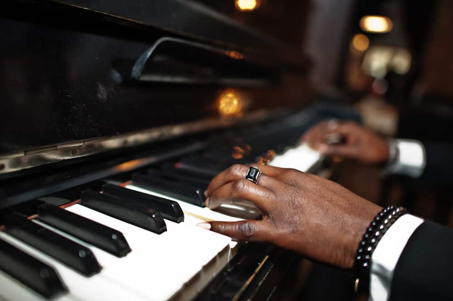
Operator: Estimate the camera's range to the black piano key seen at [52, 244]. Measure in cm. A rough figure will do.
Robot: 24 centimeters
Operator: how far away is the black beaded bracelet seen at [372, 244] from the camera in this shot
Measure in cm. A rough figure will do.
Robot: 30 centimeters
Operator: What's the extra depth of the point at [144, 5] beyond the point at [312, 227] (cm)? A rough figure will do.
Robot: 6 centimeters
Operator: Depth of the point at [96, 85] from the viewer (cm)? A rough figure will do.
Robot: 33 centimeters
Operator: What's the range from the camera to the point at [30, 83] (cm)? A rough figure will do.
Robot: 28 centimeters
